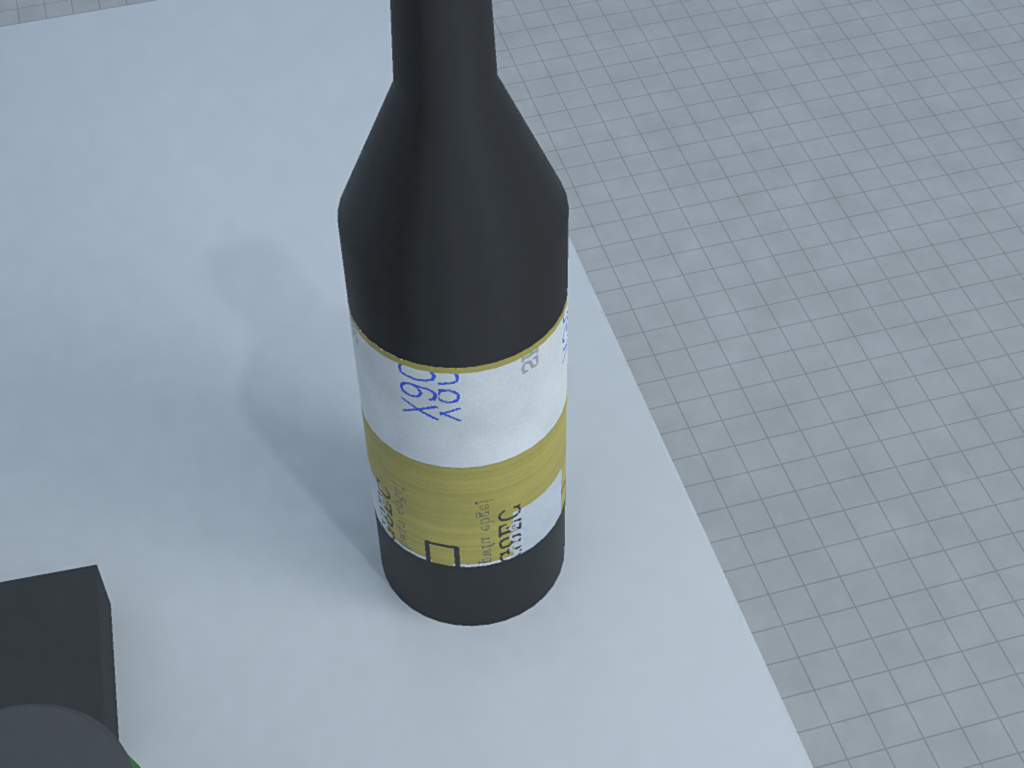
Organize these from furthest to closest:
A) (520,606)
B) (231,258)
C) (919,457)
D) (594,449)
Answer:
(919,457), (231,258), (594,449), (520,606)

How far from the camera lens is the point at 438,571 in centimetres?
61.0

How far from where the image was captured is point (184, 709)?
24.04 inches

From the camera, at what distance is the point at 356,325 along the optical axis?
21.20 inches

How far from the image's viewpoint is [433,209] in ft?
1.598

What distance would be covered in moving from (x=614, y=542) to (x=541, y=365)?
0.470 feet

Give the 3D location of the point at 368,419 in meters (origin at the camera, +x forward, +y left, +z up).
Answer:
(0.574, 0.052, -0.013)

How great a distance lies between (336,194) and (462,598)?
10.76 inches

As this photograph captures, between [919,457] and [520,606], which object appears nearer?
[520,606]

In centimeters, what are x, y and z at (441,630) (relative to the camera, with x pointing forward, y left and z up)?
(63.3, 2.8, -9.8)

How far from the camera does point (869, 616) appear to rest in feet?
4.830

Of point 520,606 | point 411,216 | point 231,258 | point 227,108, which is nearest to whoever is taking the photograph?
point 411,216

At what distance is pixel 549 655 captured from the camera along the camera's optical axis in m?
0.624

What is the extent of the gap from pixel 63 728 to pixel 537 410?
0.650ft

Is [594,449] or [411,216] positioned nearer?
[411,216]

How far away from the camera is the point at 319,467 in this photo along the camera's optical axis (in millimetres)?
691

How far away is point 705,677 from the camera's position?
24.26 inches

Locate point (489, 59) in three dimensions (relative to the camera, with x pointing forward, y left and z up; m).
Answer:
(0.471, 0.007, 0.096)

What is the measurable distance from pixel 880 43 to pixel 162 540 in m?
1.623

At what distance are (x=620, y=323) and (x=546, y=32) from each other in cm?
54.7

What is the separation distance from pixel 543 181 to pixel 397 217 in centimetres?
4.9

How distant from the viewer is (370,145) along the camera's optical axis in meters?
0.497
